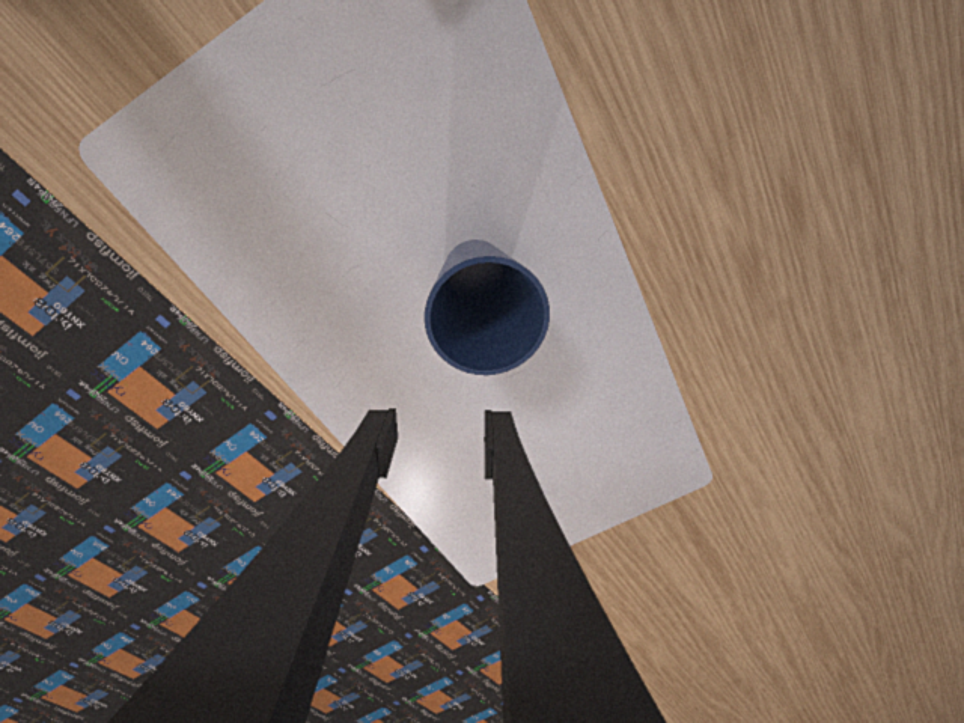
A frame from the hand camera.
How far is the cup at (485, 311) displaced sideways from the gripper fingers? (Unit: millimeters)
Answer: 16 millimeters right
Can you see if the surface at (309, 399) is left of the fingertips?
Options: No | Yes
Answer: Yes
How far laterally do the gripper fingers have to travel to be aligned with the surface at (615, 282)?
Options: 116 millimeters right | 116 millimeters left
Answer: 116 millimeters right
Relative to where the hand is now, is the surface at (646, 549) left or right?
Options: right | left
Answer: right
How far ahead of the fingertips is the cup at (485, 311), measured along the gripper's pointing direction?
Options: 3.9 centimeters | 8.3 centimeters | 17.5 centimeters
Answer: 17.5 centimeters
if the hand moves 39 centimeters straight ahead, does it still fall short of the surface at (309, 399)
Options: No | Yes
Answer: No
